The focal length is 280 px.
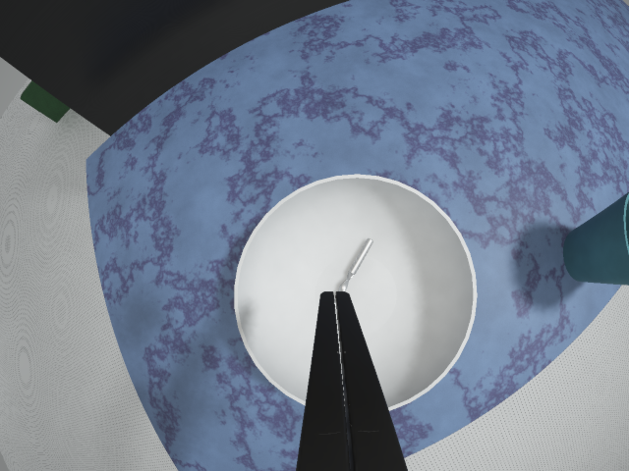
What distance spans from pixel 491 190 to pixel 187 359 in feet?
1.189

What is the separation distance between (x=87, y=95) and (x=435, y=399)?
696 millimetres

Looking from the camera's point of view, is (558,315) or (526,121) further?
(526,121)

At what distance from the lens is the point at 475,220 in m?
0.242

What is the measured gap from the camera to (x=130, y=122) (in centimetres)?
35.1

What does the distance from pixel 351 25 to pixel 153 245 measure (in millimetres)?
395

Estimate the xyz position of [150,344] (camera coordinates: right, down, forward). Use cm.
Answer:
(-18.8, 12.6, 26.9)

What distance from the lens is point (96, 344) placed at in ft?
3.207

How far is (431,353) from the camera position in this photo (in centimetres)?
19.7

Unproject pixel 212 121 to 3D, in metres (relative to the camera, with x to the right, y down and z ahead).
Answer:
(-0.127, -0.143, 0.316)

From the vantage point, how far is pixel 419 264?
23.1 cm

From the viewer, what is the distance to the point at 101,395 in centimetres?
92.2

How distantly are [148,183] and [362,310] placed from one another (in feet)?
0.972

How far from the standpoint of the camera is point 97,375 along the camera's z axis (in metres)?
0.946

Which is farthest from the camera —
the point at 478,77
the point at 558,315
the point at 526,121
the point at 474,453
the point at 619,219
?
the point at 474,453

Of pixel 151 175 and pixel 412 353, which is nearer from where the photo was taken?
pixel 412 353

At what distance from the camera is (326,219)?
246mm
